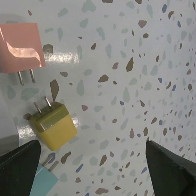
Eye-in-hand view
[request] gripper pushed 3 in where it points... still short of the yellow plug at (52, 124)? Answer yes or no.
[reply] No.
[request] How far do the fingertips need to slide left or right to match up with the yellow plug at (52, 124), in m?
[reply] The left/right gap between the gripper fingers and the yellow plug at (52, 124) measures 0.047 m left.
